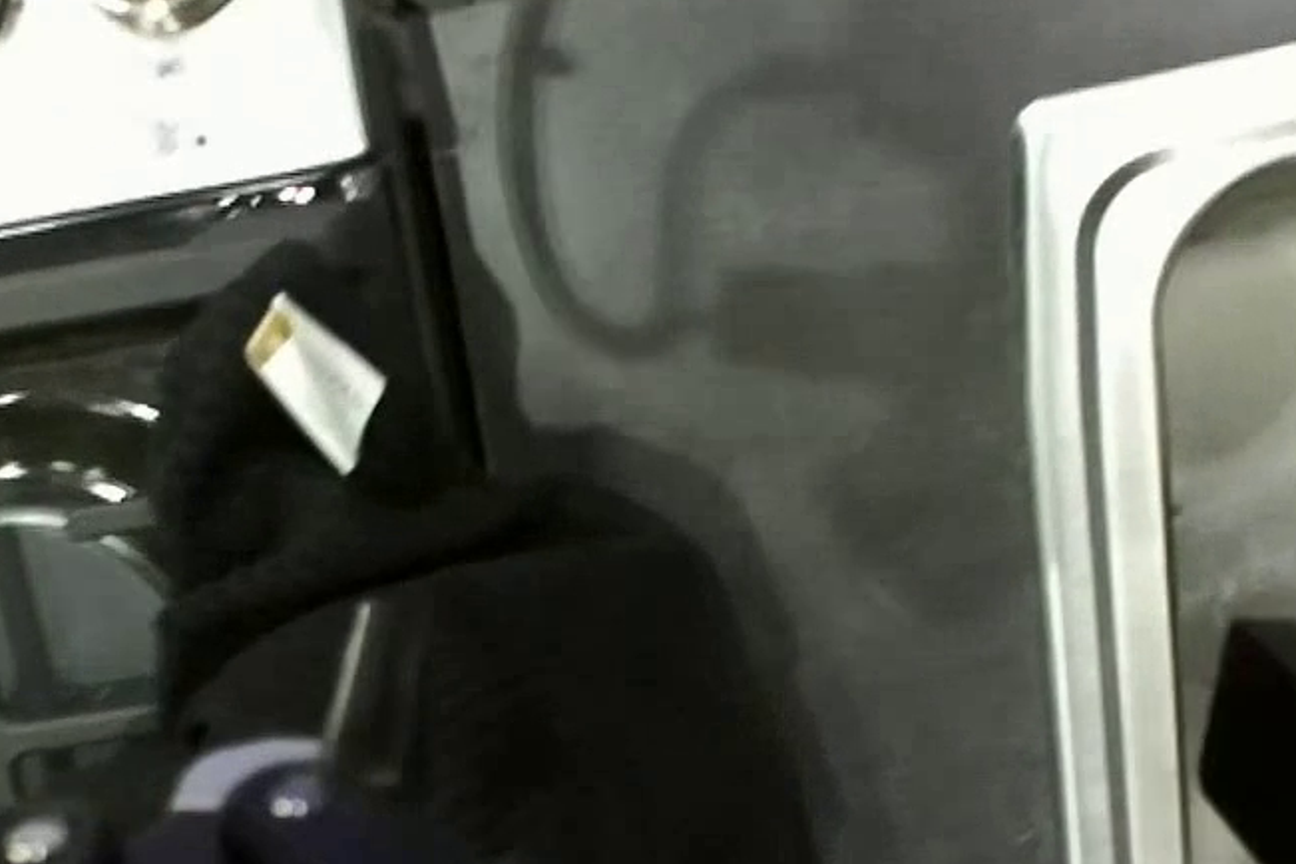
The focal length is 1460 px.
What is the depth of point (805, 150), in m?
0.470
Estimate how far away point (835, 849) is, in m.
0.533
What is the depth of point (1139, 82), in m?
0.458
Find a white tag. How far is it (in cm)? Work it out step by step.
Position in the image: (309, 363)
Opposite edges: (260, 323), (365, 427)
Span in the image = sqrt((365 - 260)^2 + (427 - 323)^2) = 148 px
Actual span ≈ 3.7 cm
Depth = focal length * actual span / span in the image = 1460 * 3.7 / 148 = 36.5 cm
